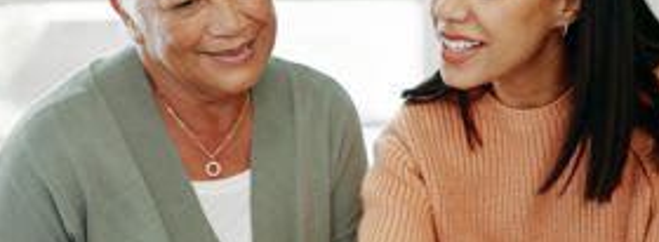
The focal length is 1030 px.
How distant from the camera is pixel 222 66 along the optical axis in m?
1.29

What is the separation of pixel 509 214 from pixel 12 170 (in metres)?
0.63

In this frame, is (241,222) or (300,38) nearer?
(241,222)

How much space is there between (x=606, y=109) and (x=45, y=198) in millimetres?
698

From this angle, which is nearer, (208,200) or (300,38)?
(208,200)

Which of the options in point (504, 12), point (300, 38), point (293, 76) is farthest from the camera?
point (300, 38)

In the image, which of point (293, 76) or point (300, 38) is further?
point (300, 38)

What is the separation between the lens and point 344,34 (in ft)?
7.35

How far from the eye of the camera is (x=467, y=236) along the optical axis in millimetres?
1356

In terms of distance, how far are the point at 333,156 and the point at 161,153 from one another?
0.25 m

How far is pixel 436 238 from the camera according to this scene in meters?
1.37

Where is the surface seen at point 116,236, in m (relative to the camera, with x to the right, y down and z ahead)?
(-0.27, 0.14, 1.30)

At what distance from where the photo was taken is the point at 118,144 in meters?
1.31

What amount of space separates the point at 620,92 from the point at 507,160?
17 cm

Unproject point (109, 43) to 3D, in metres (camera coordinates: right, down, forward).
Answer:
(-0.44, -0.16, 2.11)

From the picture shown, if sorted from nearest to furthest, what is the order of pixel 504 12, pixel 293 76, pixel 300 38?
pixel 504 12 → pixel 293 76 → pixel 300 38

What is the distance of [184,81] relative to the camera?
4.51 ft

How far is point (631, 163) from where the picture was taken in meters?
1.25

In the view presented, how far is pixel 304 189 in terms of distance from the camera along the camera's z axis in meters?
1.39

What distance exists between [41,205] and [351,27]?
1.09 metres

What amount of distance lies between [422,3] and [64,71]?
77 cm

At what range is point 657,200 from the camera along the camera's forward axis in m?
1.21

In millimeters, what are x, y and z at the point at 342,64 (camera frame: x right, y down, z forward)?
(29, -123, 2251)
